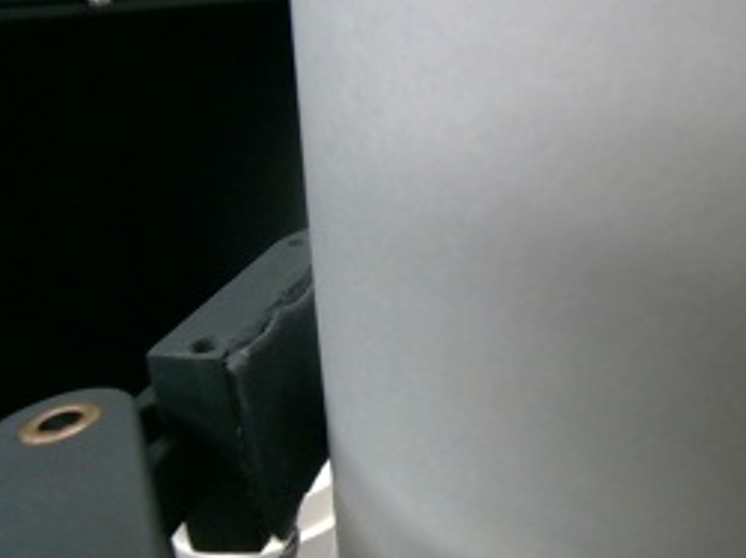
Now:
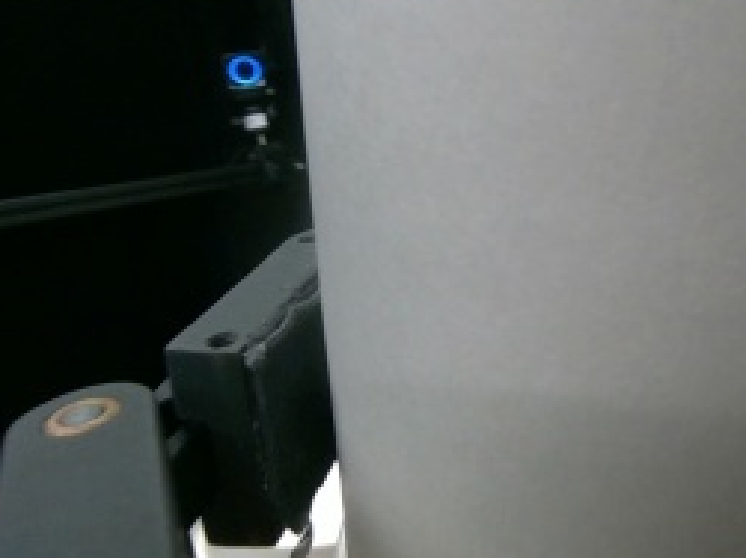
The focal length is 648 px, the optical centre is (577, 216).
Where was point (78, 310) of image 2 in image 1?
[222, 101]
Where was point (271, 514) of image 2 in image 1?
on the gripper
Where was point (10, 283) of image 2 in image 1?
[162, 67]
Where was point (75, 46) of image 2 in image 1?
out of view
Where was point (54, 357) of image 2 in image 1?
[204, 144]
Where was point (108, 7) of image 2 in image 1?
out of view
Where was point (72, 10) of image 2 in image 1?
out of view
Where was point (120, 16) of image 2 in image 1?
out of view
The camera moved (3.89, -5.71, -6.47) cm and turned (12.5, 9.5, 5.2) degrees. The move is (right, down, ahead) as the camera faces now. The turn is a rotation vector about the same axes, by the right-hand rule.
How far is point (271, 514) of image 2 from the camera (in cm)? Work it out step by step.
In image 1: it moves with the camera, so can't triangulate
Estimated depth: about 6.8 cm
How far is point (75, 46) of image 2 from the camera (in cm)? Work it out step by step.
In image 1: out of view, so can't triangulate
Estimated depth: about 104.4 cm
